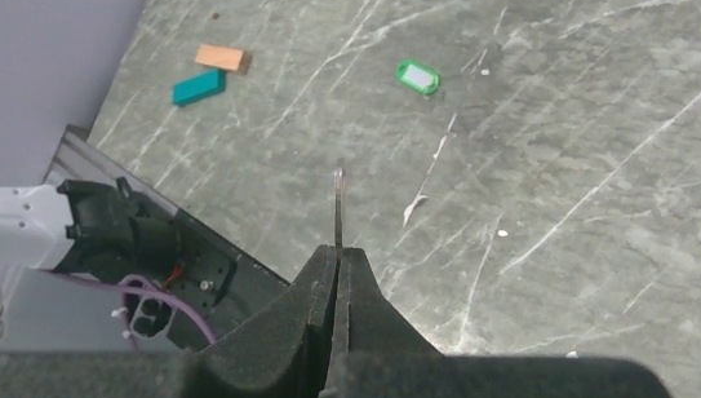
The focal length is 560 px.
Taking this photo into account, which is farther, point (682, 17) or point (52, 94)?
point (52, 94)

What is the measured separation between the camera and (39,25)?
720mm

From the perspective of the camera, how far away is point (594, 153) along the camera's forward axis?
0.43 meters

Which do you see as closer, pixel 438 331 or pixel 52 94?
pixel 438 331

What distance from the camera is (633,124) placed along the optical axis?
1.370 ft

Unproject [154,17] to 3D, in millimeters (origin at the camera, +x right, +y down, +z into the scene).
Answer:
(-266, -246, 757)

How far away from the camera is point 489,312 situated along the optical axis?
45.0cm

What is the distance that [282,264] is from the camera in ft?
1.87

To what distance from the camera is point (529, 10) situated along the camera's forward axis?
47.6 cm

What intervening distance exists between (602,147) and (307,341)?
0.40 m

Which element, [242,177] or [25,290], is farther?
[25,290]

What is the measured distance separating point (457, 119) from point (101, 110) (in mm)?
529

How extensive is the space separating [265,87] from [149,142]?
19.1cm

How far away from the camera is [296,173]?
580 mm

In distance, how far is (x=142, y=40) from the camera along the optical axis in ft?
2.50

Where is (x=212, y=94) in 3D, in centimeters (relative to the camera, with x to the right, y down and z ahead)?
(-16.4, -12.4, 66.7)

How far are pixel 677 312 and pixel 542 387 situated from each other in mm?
416
